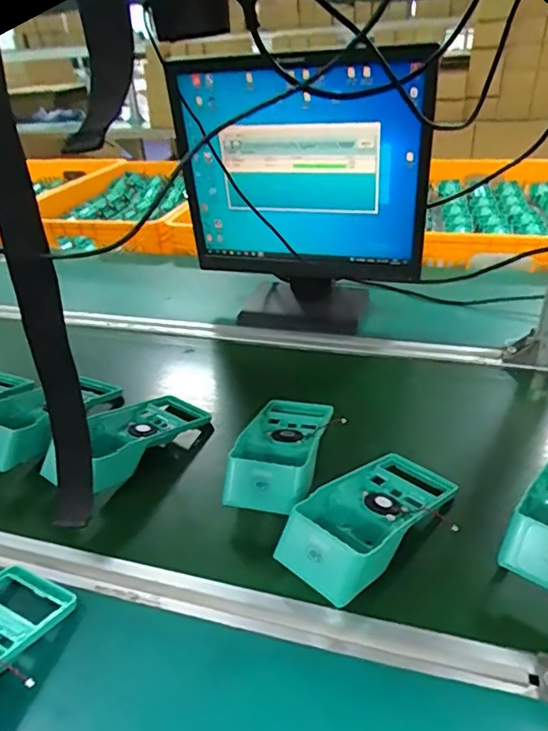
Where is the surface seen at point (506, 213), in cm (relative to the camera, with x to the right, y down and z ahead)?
(58.2, -37.9, 132.4)

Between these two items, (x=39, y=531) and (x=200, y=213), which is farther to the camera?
(x=200, y=213)

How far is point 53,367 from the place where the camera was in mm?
335

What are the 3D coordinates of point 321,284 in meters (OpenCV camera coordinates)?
(0.084, -0.143, 0.935)

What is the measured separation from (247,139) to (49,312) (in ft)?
1.82

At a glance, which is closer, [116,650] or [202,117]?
[116,650]

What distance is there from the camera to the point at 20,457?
23.08 inches

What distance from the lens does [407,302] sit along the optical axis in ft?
2.89

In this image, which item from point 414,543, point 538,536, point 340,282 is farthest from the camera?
point 340,282

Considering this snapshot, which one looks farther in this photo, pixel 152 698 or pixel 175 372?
pixel 175 372

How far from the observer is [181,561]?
489mm

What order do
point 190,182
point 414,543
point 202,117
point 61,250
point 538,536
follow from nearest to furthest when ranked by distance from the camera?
point 538,536, point 414,543, point 202,117, point 190,182, point 61,250

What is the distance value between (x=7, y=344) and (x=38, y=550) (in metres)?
0.69

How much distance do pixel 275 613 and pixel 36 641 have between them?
19.0 centimetres

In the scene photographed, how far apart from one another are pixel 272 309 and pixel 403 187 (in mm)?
292

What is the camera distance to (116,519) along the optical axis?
541 mm

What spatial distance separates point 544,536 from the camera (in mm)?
430

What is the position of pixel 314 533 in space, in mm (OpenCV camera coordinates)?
(34, 140, 442)

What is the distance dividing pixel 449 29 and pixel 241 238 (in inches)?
85.62

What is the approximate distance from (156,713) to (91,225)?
42.98 inches

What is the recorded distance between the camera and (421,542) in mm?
494

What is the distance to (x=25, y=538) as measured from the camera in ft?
1.68

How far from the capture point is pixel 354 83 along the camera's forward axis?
67.6 centimetres
